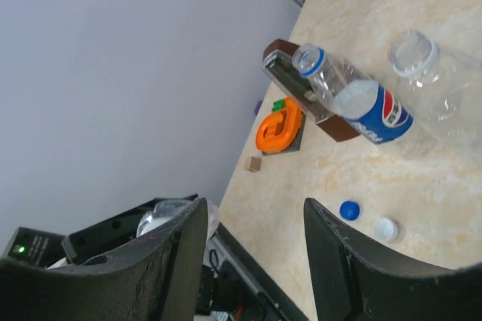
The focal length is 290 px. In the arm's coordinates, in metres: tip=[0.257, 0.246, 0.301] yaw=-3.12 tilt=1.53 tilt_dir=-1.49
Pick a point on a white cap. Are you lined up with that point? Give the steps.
White cap: pixel (387, 231)
Going straight down, the gripper lands at: (479, 285)
Gap right in the image ≈ -0.077 m
Gap up in the image ≈ 0.083 m
Image right, in the arm's axes = (cos(yaw), sin(yaw)) = (cos(-3.12), sin(-3.12)) = (-1.000, -0.022)
Image up, in the arm's axes = (-sin(yaw), cos(yaw)) = (0.022, -1.000)
Move = gap right · image right + gap up · image up = -0.077 · (-1.000, -0.022) + 0.083 · (0.022, -1.000) = (0.079, -0.081) m
Target = tip + move = (0.257, 0.246) + (0.079, -0.081) = (0.336, 0.165) m
Length of the move = √(0.079² + (-0.081)²) = 0.113 m
Lined up (within 0.02 m)? 0.113 ≥ 0.02, so no
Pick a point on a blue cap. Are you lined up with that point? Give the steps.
Blue cap: pixel (349, 210)
Going straight down, the gripper lands at: (479, 285)
Gap right in the image ≈ -0.124 m
Gap up in the image ≈ 0.130 m
Image right, in the arm's axes = (cos(yaw), sin(yaw)) = (cos(-3.12), sin(-3.12)) = (-1.000, -0.022)
Image up, in the arm's axes = (-sin(yaw), cos(yaw)) = (0.022, -1.000)
Move = gap right · image right + gap up · image up = -0.124 · (-1.000, -0.022) + 0.130 · (0.022, -1.000) = (0.127, -0.127) m
Target = tip + move = (0.257, 0.246) + (0.127, -0.127) = (0.384, 0.119) m
Length of the move = √(0.127² + (-0.127)²) = 0.180 m
Lined up (within 0.02 m)? 0.180 ≥ 0.02, so no
